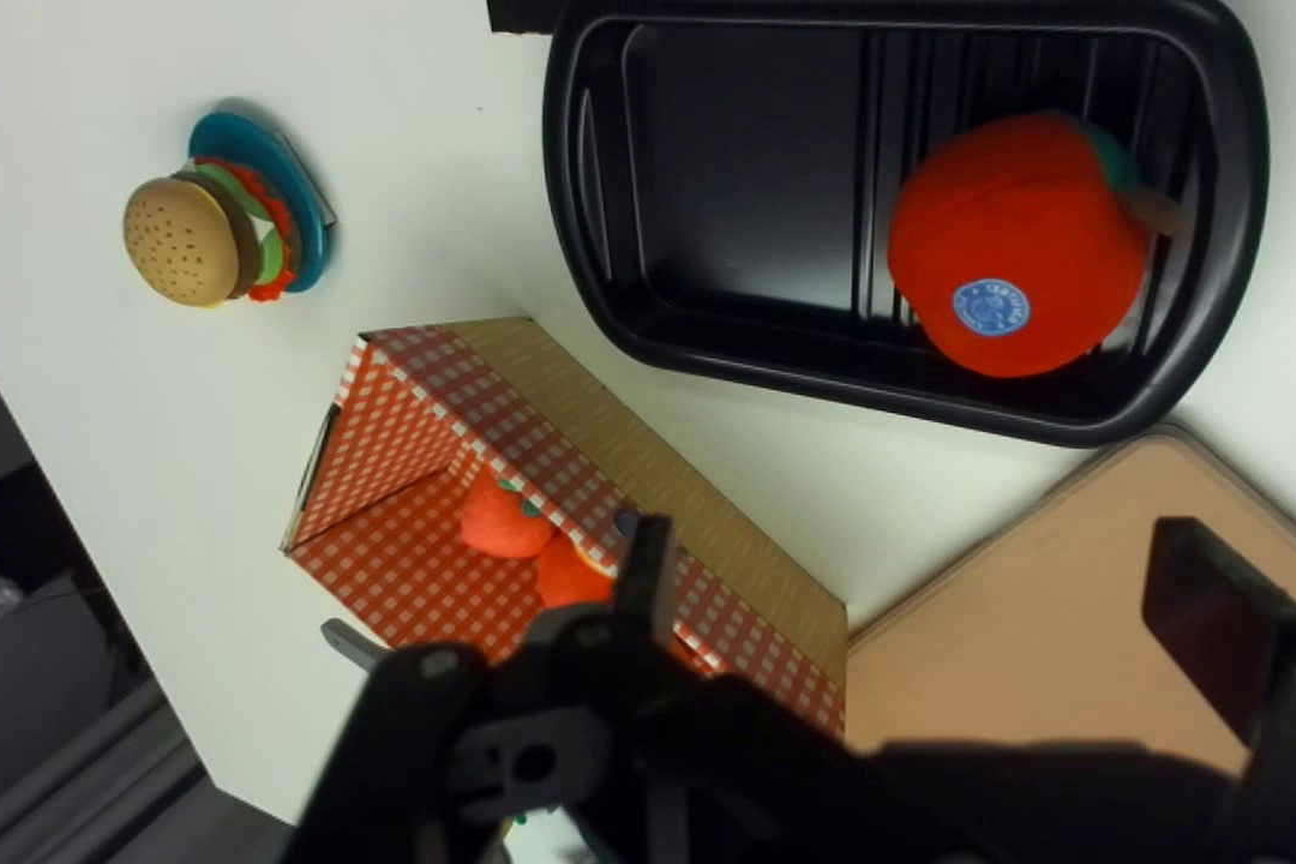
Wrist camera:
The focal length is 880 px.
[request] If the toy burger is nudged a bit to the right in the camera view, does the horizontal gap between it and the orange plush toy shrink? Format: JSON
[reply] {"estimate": "yes"}
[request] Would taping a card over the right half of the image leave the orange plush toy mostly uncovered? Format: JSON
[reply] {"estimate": "no"}
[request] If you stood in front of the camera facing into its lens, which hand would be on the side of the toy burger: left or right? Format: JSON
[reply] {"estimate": "right"}
